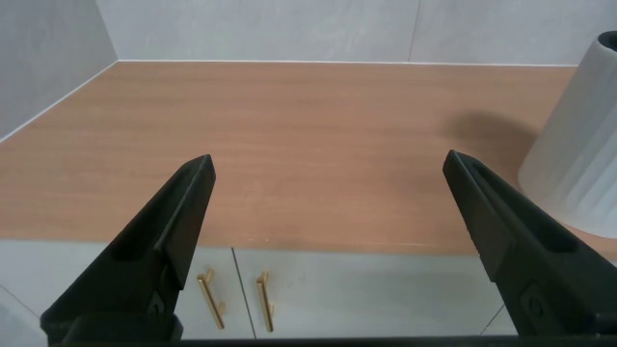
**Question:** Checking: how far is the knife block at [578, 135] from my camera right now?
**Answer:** about 352 millimetres

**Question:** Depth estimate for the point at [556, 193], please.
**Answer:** about 390 millimetres

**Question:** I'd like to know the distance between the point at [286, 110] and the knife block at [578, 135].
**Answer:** about 452 millimetres

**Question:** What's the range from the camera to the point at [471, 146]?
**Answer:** about 527 millimetres

